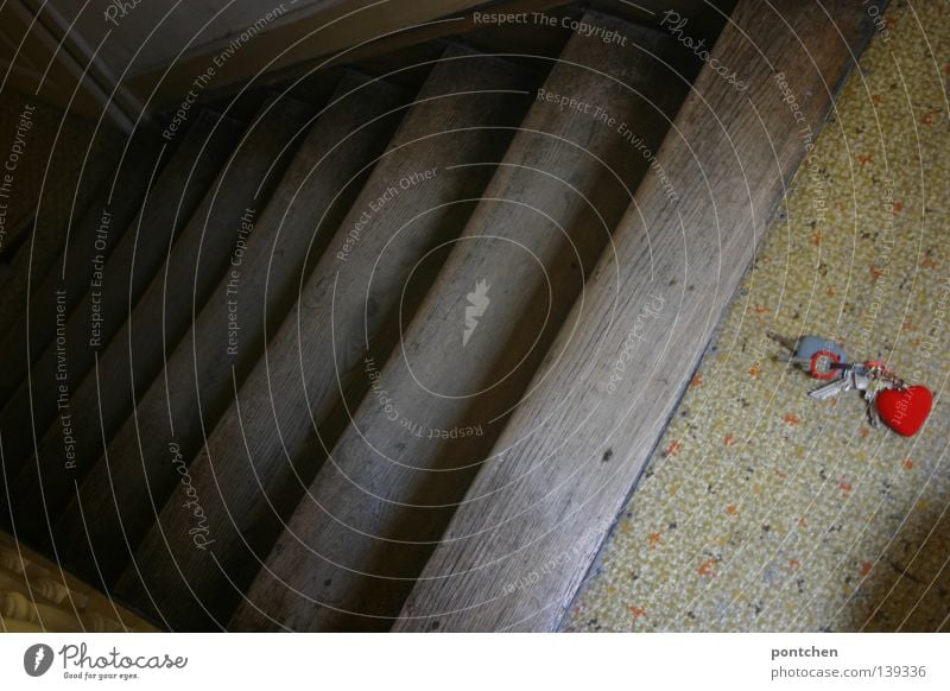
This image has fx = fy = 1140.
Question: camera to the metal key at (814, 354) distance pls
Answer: 95.5 centimeters or so.

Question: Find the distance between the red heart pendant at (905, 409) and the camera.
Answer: Roughly 93.5 centimeters from the viewpoint.

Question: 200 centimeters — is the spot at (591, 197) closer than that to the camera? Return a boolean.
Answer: True

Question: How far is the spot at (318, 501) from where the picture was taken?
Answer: 108.8 centimeters from the camera.

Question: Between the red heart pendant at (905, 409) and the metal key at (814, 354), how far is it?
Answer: That's roughly 8.5 centimeters.

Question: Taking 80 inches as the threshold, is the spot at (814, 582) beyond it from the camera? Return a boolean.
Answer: False

